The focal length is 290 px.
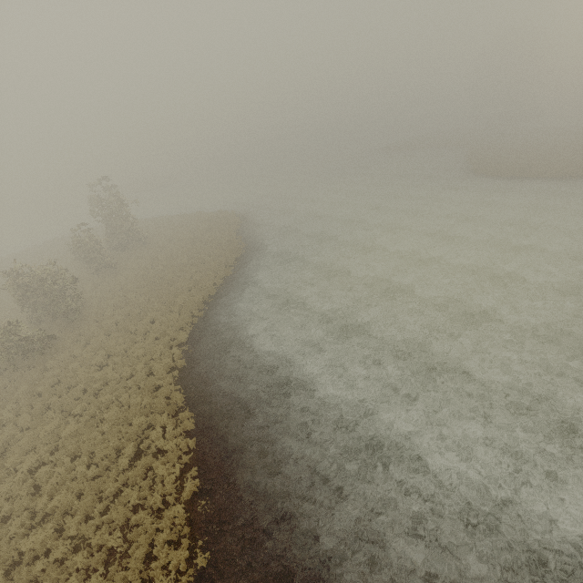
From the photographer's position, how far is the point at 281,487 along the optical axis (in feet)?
34.7

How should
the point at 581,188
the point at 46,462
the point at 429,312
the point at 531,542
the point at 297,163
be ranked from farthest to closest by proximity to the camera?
the point at 297,163 → the point at 581,188 → the point at 429,312 → the point at 46,462 → the point at 531,542

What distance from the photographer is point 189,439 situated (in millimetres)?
12648

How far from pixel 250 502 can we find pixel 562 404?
12959 millimetres

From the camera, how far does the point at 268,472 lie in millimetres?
11086

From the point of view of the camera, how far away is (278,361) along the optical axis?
1600 centimetres

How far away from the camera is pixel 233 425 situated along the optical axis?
12945 mm

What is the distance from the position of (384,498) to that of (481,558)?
2.82 m

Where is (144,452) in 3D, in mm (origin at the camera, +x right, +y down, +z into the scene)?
(-6222, 6800, 12328)

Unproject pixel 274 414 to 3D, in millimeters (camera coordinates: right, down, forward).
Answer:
(-763, 5549, 13203)

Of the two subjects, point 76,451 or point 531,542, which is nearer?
point 531,542

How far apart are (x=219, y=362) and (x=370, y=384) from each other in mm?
8237

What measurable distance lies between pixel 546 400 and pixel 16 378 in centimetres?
2790

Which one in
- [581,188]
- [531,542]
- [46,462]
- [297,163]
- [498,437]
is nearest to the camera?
[531,542]

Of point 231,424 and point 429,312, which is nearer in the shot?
point 231,424

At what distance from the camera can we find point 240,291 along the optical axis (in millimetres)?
22922

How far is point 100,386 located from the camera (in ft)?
52.2

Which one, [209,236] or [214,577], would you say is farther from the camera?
[209,236]
